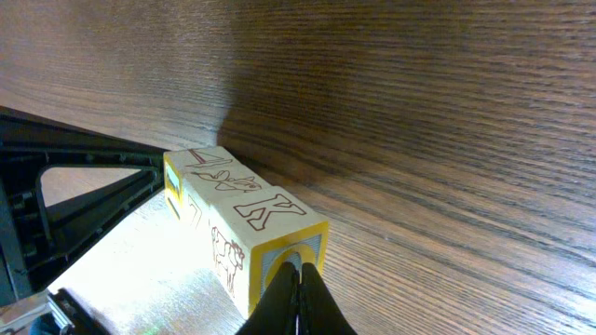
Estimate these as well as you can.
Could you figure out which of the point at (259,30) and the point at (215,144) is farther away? the point at (215,144)
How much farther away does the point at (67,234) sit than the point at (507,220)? 3.4 centimeters
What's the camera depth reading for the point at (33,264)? 11.3 centimeters
